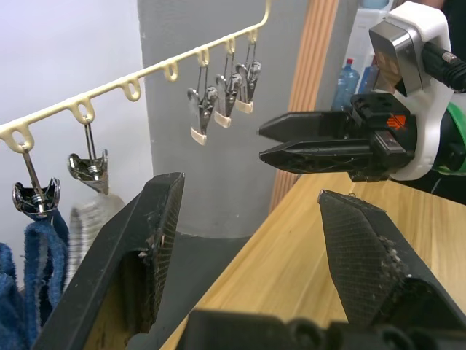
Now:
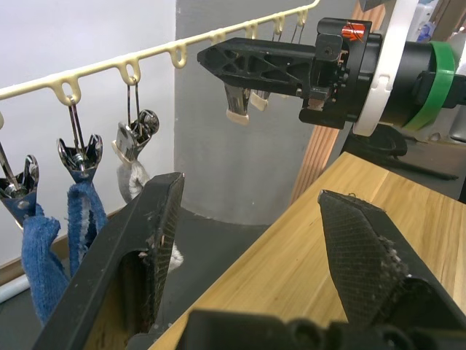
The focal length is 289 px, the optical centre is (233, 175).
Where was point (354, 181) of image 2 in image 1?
[329, 184]
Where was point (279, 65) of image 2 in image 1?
moved
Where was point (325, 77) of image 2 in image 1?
moved
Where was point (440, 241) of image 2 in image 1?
[414, 233]
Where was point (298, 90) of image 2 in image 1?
moved
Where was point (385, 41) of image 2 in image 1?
moved
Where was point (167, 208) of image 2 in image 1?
on the gripper
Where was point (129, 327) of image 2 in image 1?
on the gripper
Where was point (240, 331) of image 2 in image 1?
on the gripper
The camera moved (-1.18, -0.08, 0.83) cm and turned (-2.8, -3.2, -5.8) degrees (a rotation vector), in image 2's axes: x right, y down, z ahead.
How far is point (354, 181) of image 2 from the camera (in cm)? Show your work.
Match in image 1: (329, 184)
Lens distortion: small
With the camera's turn undone = (329, 184) rotated by (2.8, 3.2, 5.8) degrees = (346, 181)
Parallax in x = 346 - 354 = -8 px, too small to triangulate
Depth: about 55.1 cm
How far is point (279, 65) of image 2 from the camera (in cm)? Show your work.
Match in image 1: it moved, so can't triangulate
Depth: about 16.0 cm
